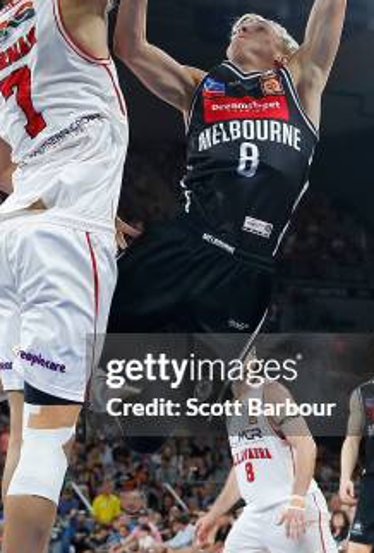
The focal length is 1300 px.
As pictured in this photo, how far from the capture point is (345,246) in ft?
106

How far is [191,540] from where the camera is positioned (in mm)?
18058

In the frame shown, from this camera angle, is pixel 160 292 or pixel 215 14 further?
pixel 215 14

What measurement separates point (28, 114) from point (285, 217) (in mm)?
1044

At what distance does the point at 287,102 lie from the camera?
4919 mm

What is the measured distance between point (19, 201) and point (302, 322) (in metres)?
24.5

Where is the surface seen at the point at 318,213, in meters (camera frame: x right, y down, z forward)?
(3.32, -1.59, 32.91)

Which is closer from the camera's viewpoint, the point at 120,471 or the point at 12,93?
the point at 12,93

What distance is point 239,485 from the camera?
24.6 feet

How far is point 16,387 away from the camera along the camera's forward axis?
4.51m

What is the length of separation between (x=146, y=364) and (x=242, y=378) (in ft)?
1.34

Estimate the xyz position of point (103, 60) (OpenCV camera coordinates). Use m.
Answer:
(-0.28, -0.71, 4.27)

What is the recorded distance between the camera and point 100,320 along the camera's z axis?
164 inches

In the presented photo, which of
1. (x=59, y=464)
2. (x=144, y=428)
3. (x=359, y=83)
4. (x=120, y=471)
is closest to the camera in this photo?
(x=59, y=464)

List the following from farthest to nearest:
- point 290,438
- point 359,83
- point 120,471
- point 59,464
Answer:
1. point 359,83
2. point 120,471
3. point 290,438
4. point 59,464

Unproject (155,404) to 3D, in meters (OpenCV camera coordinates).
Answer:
(-0.12, 0.48, 4.96)

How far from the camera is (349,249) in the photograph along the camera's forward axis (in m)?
32.3

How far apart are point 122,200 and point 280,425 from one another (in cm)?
2299

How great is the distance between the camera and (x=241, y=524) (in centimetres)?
743

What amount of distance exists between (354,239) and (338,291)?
7.72ft

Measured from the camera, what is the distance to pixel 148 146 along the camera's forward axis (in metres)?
32.1

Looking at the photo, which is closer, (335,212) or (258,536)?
(258,536)

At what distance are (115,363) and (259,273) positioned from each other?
0.64 m
